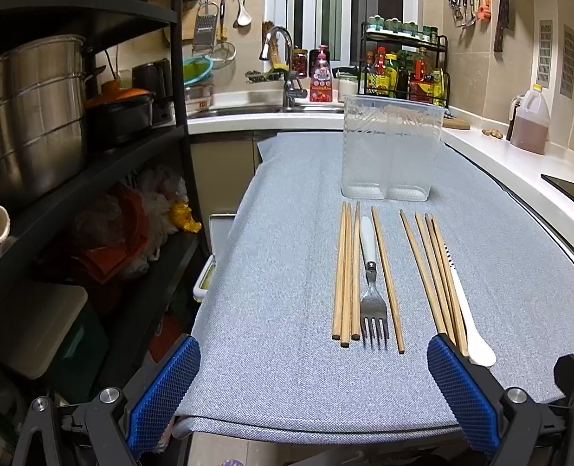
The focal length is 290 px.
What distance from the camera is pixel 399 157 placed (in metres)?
0.393

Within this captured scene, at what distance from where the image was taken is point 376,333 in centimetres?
21.0

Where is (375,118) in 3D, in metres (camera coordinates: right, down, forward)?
(0.119, -0.162, 0.363)

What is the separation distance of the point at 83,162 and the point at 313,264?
1.814ft

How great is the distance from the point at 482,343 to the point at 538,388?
68 mm

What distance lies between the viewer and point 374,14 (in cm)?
109.6

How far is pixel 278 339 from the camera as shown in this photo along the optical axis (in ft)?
0.685

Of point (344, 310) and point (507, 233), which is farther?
point (507, 233)

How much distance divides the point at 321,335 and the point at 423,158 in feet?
1.057

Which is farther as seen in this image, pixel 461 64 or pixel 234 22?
pixel 234 22

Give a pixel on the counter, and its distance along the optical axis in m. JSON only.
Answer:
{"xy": [277, 306], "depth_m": 0.240}

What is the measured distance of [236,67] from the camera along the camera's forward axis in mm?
1231

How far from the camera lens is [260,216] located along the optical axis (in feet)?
1.250

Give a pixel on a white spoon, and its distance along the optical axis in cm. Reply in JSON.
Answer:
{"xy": [470, 324], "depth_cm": 20.0}

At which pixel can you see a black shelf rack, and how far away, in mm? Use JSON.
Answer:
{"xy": [87, 175], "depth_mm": 461}

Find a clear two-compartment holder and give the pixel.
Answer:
(389, 153)

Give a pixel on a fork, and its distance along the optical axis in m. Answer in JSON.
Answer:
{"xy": [372, 296], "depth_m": 0.243}

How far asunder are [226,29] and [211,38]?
86 millimetres

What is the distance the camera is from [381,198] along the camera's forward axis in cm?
42.1

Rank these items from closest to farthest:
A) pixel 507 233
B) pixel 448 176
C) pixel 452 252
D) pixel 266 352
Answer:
pixel 266 352, pixel 452 252, pixel 507 233, pixel 448 176

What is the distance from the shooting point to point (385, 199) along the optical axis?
42.1 cm

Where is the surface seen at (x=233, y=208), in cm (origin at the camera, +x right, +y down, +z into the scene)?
(-19.1, -8.6, 99.8)
